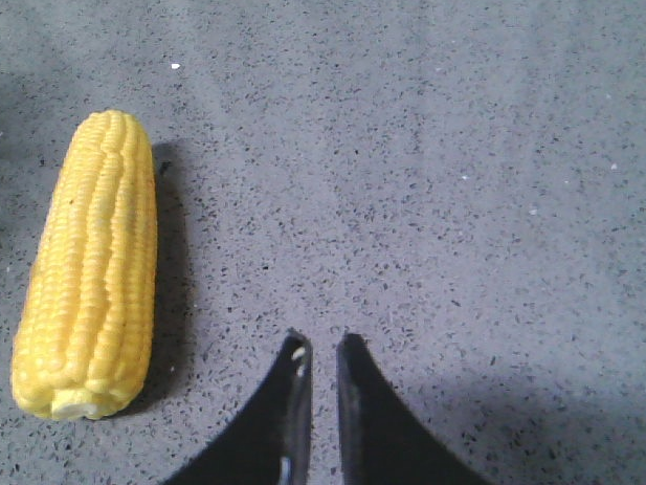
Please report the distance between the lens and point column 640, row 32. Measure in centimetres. The depth is 31.2 centimetres.
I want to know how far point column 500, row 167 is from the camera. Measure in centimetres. The depth is 26.5 centimetres.
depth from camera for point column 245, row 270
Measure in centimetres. The camera is 24.8 centimetres from point column 245, row 270.
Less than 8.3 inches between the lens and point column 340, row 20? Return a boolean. False
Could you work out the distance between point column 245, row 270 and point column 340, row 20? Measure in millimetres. That's roughly 209 millimetres.
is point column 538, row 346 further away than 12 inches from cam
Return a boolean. False
